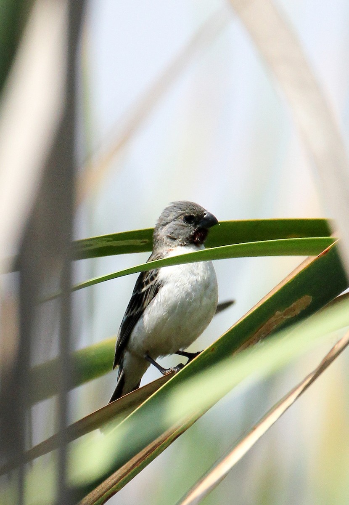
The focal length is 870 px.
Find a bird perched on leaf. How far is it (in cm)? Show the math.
Pixel: (167, 298)
Edge pixels: (109, 401), (200, 206)
Size in pixels = sqrt((200 - 109)**2 + (401 - 206)**2) = 215 px
Physical size ~ 9.7 cm
Depth = focal length * physical size / size in pixels = 870 * 9.7 / 215 = 39.3 cm
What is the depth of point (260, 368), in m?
0.23
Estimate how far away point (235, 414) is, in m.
0.35
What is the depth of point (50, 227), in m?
0.19
